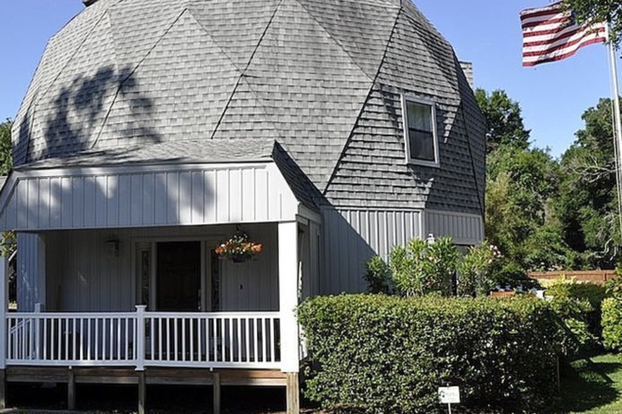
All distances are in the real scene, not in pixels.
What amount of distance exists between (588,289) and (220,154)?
13255 mm

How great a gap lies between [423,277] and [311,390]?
301 centimetres

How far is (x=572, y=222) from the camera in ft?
153

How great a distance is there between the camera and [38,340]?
1122 cm

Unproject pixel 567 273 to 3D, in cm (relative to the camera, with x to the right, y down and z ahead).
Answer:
(1132, 295, 3168)

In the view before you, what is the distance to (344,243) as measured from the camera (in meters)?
14.1

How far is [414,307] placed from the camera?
9454 mm

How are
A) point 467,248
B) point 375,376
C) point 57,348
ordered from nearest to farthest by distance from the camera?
point 375,376, point 57,348, point 467,248

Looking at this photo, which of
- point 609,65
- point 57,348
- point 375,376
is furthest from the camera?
point 609,65

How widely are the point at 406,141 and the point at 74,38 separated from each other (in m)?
8.51

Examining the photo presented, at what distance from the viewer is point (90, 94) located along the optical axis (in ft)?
48.9

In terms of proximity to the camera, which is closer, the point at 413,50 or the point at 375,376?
the point at 375,376

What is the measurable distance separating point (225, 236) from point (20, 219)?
4.05m

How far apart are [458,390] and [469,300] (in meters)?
1.56

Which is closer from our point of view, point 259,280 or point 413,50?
point 259,280

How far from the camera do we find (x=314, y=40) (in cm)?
1504

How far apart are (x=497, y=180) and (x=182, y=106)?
1018 inches

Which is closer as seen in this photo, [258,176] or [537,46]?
[258,176]

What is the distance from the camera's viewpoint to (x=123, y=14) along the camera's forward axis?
1602cm

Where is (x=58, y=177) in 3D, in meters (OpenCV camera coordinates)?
(-4.03, -0.48, 10.90)

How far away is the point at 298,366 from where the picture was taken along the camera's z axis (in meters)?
10.4

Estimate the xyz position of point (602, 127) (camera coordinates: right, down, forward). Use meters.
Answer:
(18.98, -5.18, 47.00)

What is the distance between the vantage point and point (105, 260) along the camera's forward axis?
1408 centimetres
